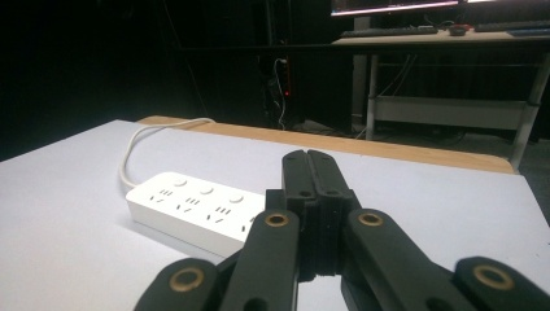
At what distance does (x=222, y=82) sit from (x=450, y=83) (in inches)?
55.98

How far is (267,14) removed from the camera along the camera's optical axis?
1639 millimetres

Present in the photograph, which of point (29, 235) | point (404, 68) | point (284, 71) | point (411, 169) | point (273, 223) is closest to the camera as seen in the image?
point (273, 223)

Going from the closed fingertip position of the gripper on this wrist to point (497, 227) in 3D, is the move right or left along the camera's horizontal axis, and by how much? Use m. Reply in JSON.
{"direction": "right", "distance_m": 0.216}

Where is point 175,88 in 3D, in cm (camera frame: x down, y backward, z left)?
(-38.7, -160.5, 56.2)

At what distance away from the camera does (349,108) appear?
6.465ft

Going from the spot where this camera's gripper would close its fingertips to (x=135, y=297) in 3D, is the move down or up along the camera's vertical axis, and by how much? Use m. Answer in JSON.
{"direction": "down", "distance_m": 0.113}

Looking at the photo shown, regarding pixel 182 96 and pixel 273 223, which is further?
pixel 182 96

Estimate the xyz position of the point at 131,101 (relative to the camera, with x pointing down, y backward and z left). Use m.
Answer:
(-0.261, -1.333, 0.678)

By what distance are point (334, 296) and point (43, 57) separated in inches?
47.57

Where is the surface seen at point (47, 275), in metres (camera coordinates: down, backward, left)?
(0.114, -0.266, 0.216)

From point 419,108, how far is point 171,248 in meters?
1.754

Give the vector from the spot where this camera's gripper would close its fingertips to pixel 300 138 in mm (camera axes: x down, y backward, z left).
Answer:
(-45, -452, -43)

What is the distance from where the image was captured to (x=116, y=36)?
122.0 centimetres

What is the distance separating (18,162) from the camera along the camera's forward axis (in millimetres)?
506

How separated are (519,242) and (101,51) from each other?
1409 millimetres

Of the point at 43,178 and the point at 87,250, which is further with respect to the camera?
the point at 43,178

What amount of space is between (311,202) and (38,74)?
1232 millimetres

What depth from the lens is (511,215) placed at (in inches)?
11.62

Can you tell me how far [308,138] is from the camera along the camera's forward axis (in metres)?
0.562

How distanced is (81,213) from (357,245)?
39.5cm

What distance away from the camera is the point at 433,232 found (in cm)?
28.1

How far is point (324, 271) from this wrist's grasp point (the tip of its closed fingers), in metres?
0.041

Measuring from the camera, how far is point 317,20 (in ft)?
6.594

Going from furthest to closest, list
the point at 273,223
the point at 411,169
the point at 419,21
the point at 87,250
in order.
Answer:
the point at 419,21
the point at 411,169
the point at 87,250
the point at 273,223

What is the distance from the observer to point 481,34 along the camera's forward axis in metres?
1.138

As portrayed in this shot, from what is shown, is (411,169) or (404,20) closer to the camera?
(411,169)
